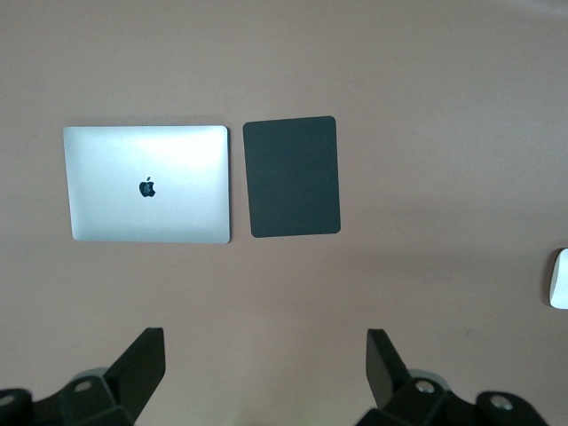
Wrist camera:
**Question:** Before the grasp: does the silver laptop near x=146, y=182 fit within a 40 cm grip aperture?
a: Yes
b: No
**Answer:** a

**Question:** Find the distance between the silver laptop near x=146, y=182 and the camera.
a: 62.6 cm
b: 108.6 cm
**Answer:** a

**Question:** Give an estimate of the overall length of the silver laptop near x=146, y=182.
a: 3.0 cm
b: 6.5 cm
c: 14.0 cm
d: 30.4 cm
**Answer:** d

